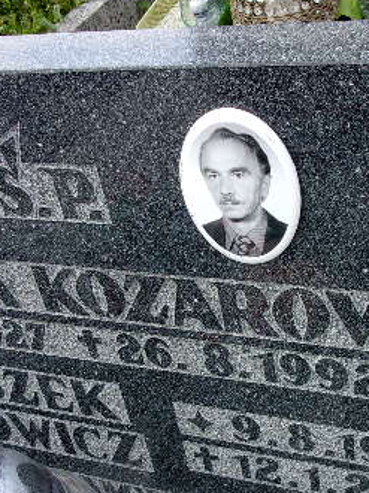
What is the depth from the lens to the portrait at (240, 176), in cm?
53.6
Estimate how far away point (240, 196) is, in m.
0.53
